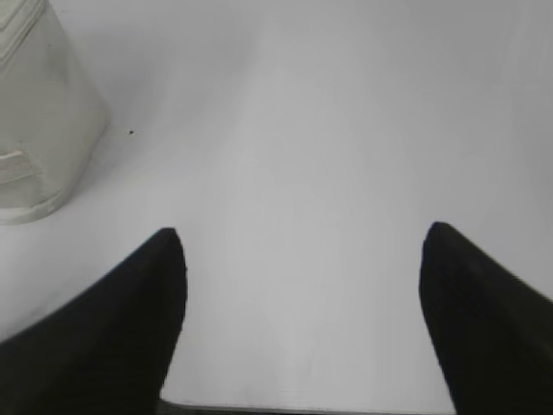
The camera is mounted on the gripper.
How far away from the viewer does the bag at (39,125) sit?
Around 33.1 centimeters
In which direction and by how much should the end effector translate sideways to align with the bag at (39,125)?
18.1 centimeters left
